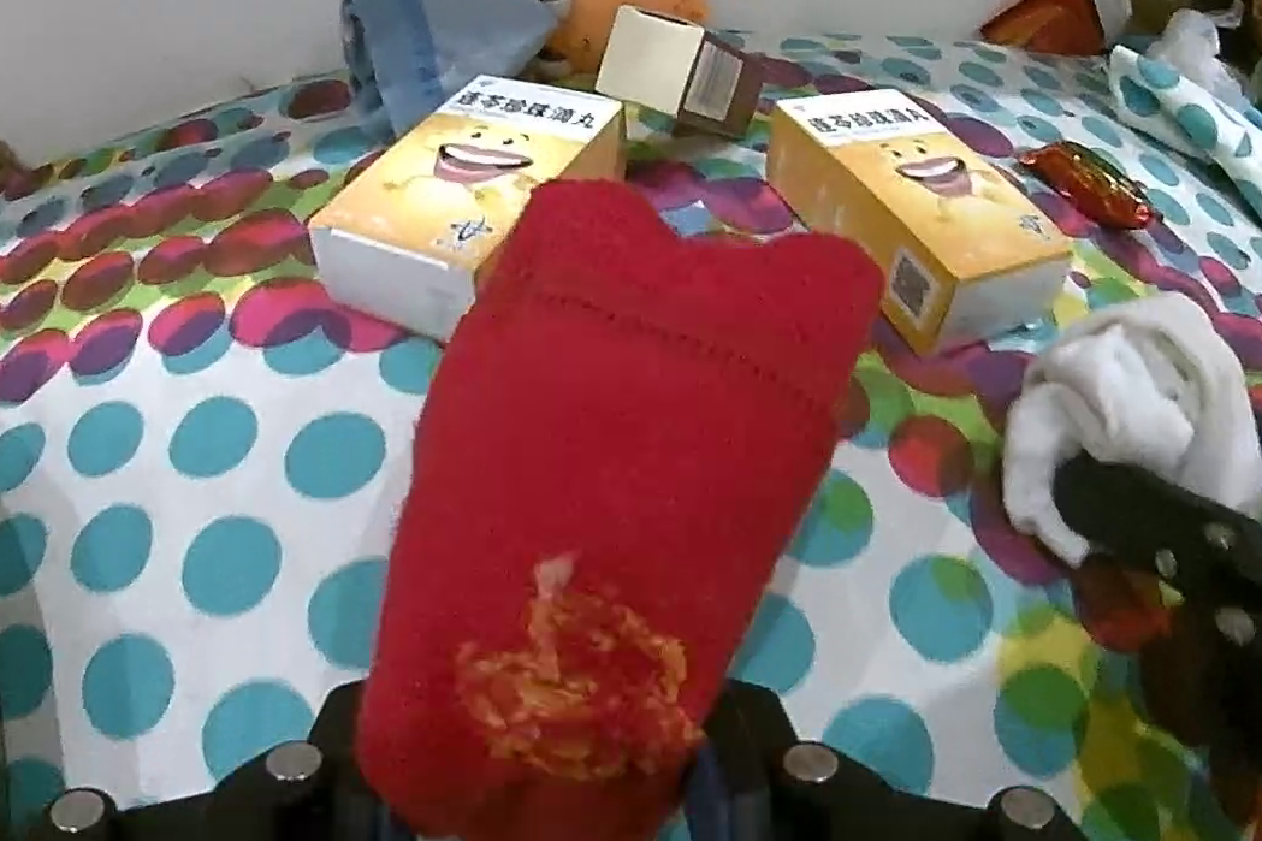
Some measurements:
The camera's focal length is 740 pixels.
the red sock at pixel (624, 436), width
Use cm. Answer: Around 4.6 cm across.
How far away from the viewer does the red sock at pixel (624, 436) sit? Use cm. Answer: It's 8.3 cm away.
